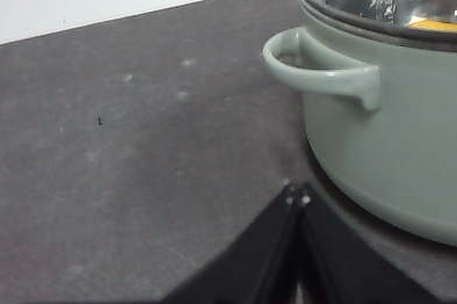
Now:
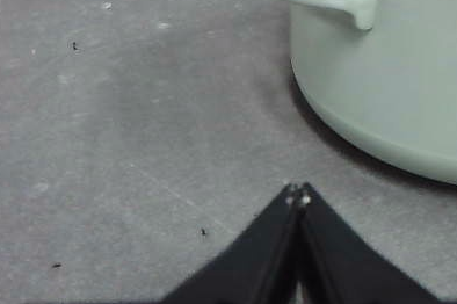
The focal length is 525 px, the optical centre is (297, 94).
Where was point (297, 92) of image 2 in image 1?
[314, 160]
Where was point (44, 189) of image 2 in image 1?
[78, 272]
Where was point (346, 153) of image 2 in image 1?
[364, 219]
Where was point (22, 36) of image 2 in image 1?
[50, 114]
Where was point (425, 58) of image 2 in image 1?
[431, 135]
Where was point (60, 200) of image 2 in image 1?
[94, 282]
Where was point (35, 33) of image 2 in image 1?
[62, 110]
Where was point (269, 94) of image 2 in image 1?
[287, 161]
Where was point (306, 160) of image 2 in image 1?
hidden
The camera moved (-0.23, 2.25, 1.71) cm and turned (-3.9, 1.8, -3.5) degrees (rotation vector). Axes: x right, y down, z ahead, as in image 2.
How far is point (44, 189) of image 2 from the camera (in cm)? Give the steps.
Match in image 1: (78, 272)
Lens distortion: small
Without the rotation = (78, 272) rotated by (3.9, -1.8, 3.5) degrees = (54, 221)
Shift in y = 221 − 189 = 32 px
Pixels from centre = 221 − 94 = 127 px
Depth = (focal length × move down − pixels from centre × move ahead) ÷ shift = (525 × 2.25 − 127 × 1.71) ÷ 32 = (1181.25 − 217.17) ÷ 32 = 964.08 ÷ 32 = 30.1 cm
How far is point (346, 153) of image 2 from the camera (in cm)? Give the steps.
Match in image 1: (364, 219)
Lens distortion: small
Without the rotation = (364, 219) rotated by (3.9, -1.8, 3.5) degrees = (340, 185)
Shift in y = 185 − 153 = 32 px
Pixels from centre = 185 − 94 = 91 px
Depth = (focal length × move down − pixels from centre × move ahead) ÷ shift = (525 × 2.25 − 91 × 1.71) ÷ 32 = (1181.25 − 155.61) ÷ 32 = 1025.64 ÷ 32 = 32.1 cm
